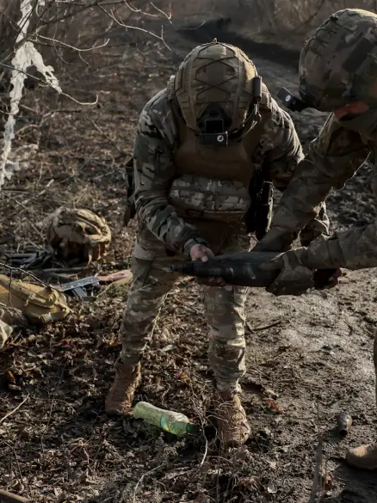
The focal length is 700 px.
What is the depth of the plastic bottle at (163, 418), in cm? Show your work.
Opposite edges: (132, 409), (194, 430)
Physical span ≈ 36.6 cm
Span in the image = √((194 - 132)² + (430 - 409)²) = 65 px
Depth = focal length × physical span / span in the image = 700 × 36.6 / 65 = 394.2 cm
